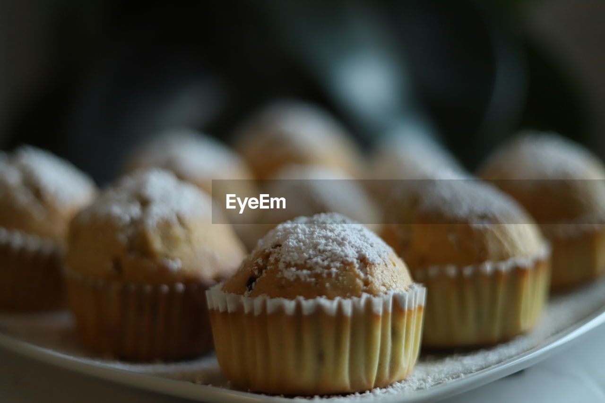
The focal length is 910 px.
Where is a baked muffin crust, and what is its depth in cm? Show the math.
Pixel: (320, 262)
Edges: (224, 284), (401, 260)
Apparent size = √((401 − 224)² + (284 − 260)²) = 179 px
True size ≈ 5.5 cm
Depth = focal length × true size / apparent size = 910 × 5.5 / 179 = 28.0 cm
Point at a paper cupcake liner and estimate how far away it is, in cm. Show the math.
Pixel: (317, 340)
Edges: (215, 342), (419, 338)
Apparent size = √((419 − 215)² + (342 − 338)²) = 204 px
True size ≈ 6.0 cm
Depth = focal length × true size / apparent size = 910 × 6.0 / 204 = 26.8 cm
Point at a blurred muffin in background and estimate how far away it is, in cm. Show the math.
Pixel: (147, 268)
Edges: (127, 357), (168, 172)
Apparent size = √((168 − 127)² + (357 − 172)²) = 189 px
True size ≈ 6.7 cm
Depth = focal length × true size / apparent size = 910 × 6.7 / 189 = 32.3 cm
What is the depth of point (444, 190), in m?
0.34
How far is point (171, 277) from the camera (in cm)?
31.9
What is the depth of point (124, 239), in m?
0.32
